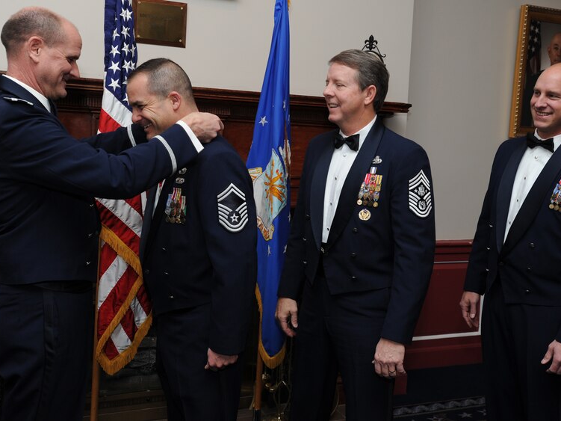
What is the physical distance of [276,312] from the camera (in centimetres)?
239

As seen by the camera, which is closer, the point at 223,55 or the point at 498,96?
the point at 223,55

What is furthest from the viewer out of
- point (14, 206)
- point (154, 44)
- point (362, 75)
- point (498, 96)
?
point (498, 96)

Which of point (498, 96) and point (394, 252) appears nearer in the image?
point (394, 252)

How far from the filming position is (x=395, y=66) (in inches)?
141

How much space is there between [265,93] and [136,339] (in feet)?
4.15

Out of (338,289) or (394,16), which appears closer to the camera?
(338,289)

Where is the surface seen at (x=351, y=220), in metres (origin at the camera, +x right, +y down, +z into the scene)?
(0.25, 0.04, 2.10)

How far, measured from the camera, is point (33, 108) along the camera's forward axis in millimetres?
1763

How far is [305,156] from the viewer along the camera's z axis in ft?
7.85

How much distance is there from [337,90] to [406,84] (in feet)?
5.26

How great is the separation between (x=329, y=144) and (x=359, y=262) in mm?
483

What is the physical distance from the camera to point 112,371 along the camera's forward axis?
2667 millimetres

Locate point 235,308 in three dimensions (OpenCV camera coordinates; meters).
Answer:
(-0.13, 0.29, 1.79)

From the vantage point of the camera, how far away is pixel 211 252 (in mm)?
1794

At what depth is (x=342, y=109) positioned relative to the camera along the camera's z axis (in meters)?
2.16

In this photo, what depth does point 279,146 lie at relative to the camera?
2.78 m

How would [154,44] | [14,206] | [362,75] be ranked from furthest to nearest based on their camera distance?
1. [154,44]
2. [362,75]
3. [14,206]

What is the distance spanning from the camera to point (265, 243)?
278cm

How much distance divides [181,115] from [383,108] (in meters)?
1.76

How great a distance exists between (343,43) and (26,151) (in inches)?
86.5

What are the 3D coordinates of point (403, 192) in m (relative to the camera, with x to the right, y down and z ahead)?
(0.42, -0.06, 2.03)

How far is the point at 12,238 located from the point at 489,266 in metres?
1.70
